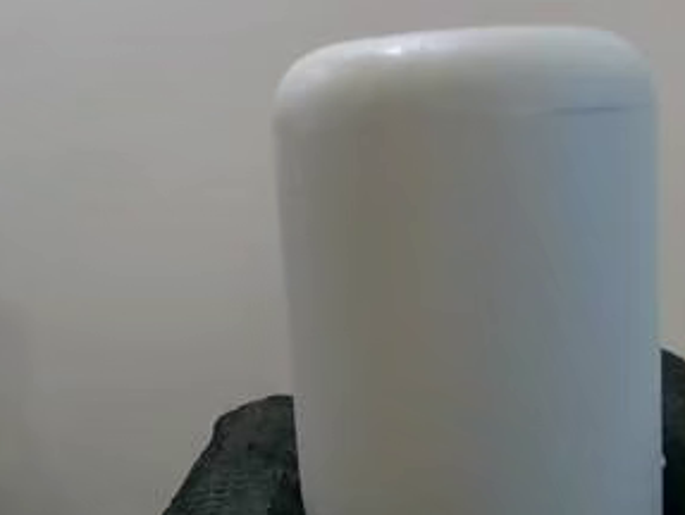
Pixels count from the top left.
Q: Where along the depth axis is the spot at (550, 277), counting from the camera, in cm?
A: About 6.2 centimetres.
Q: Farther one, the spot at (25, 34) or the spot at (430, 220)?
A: Looks like the spot at (25, 34).
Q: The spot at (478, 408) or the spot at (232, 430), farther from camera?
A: Probably the spot at (232, 430).
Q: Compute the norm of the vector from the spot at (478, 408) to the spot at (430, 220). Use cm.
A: 1.2 centimetres or so.
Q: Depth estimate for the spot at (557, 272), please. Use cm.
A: It's 6.2 centimetres away.
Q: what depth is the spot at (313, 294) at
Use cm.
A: Estimated at 6.6 centimetres.
